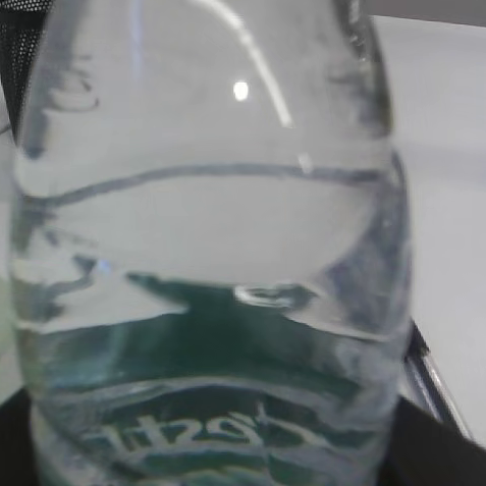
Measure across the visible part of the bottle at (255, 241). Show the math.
Actual span ≈ 20.4 cm
Edges: (11, 241), (409, 241)
Span in the image = 409 - 11 = 398 px
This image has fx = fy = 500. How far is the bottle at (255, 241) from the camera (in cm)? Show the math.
Distance = focal length × actual span / span in the image = 500 × 20.4 / 398 = 25.6 cm
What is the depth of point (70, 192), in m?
0.281
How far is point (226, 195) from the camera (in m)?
0.289
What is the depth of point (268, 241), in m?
0.258
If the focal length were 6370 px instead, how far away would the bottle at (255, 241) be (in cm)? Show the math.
Distance = focal length × actual span / span in the image = 6370 × 20.4 / 398 = 326.5 cm
